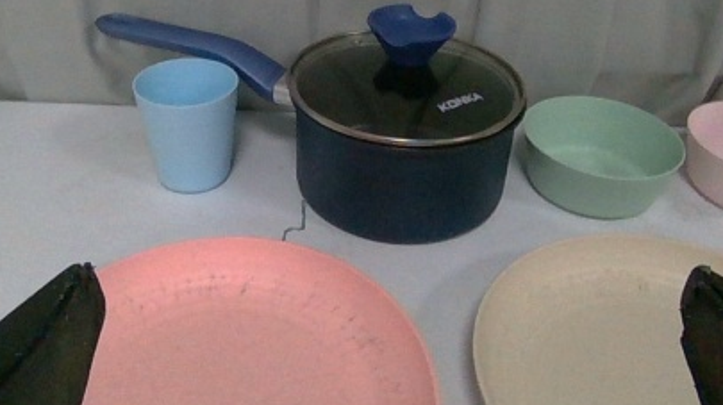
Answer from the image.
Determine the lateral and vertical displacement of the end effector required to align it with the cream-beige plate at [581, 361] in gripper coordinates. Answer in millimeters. right: 146 millimeters, down: 254 millimeters
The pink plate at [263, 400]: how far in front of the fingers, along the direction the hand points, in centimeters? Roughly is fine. 18 centimeters
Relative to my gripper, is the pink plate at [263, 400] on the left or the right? left
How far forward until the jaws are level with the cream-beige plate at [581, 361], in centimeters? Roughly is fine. 21 centimeters
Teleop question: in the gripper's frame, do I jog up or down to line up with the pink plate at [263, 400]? down
